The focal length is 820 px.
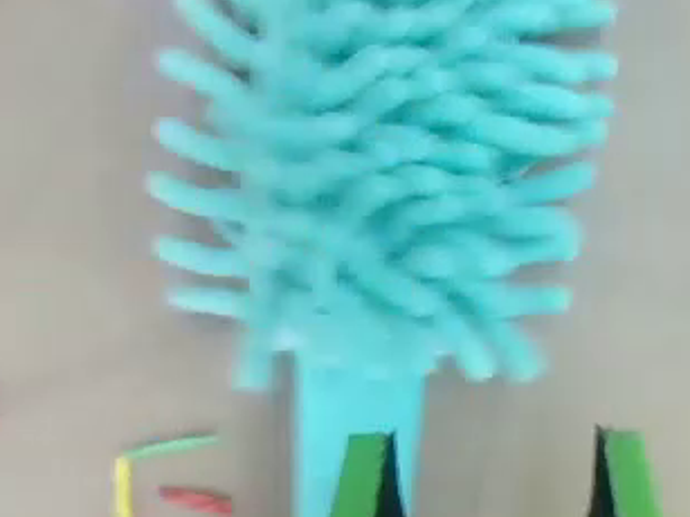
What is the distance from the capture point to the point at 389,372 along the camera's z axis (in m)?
0.219

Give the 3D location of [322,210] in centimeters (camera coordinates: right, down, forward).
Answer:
(-0.6, -1.3, 21.7)

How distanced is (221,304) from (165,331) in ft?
0.063

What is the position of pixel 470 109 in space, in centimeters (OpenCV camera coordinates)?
(3.2, -3.9, 20.8)

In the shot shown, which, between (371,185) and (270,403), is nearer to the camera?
(371,185)

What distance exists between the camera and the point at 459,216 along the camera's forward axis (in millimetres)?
216

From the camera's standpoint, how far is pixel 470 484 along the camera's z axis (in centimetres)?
23.2

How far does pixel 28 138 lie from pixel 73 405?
8.1 cm

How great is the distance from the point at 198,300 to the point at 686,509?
160 mm

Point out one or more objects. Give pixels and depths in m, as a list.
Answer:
- handle (353,405): 0.224 m

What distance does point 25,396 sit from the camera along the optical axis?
23.9cm

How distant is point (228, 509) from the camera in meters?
0.237

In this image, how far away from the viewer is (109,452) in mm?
238

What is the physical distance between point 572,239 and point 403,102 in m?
0.062

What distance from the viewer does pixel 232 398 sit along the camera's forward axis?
0.235 meters

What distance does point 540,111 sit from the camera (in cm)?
21.3

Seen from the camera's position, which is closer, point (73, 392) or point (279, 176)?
point (279, 176)
